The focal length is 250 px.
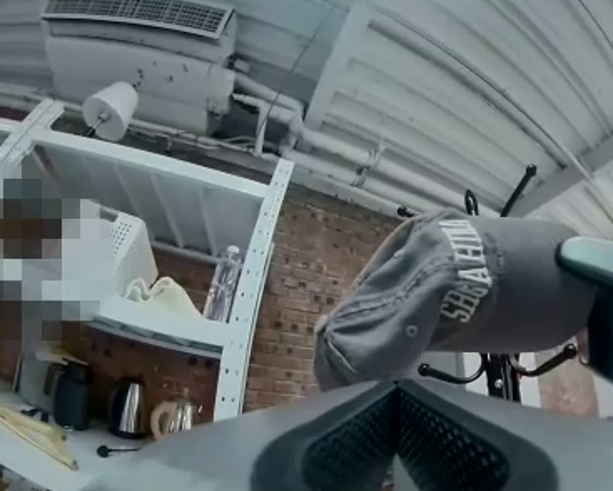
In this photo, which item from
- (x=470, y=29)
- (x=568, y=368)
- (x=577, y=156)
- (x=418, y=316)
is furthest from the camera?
(x=568, y=368)

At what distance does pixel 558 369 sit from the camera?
4.754 feet

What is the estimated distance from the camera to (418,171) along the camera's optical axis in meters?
1.763

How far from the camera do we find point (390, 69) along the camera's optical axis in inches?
47.30

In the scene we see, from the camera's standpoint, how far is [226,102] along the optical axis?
126.5 centimetres

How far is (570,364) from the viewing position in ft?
4.942

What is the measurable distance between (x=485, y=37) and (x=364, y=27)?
0.627m

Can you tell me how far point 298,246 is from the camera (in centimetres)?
145.8

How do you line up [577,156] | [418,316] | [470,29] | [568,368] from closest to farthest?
1. [418,316]
2. [470,29]
3. [577,156]
4. [568,368]

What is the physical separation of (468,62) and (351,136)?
877 mm

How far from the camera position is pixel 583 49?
23.96 inches

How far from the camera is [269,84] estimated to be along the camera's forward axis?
57.44 inches

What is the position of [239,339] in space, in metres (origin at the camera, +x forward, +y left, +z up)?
(0.570, 0.157, -0.210)

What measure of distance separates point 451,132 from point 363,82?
0.673 meters

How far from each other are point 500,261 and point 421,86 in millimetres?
1525

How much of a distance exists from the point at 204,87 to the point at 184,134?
31.4 centimetres

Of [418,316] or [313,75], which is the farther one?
[313,75]

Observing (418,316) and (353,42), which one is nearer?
(418,316)

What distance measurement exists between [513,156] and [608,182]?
3.626 ft

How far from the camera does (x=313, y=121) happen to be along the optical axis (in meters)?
1.501

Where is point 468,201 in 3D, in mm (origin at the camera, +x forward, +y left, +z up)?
(469, -348, 102)

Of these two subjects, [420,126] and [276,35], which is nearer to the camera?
[276,35]

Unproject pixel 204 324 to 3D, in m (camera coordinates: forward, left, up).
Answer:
(0.567, 0.234, -0.173)
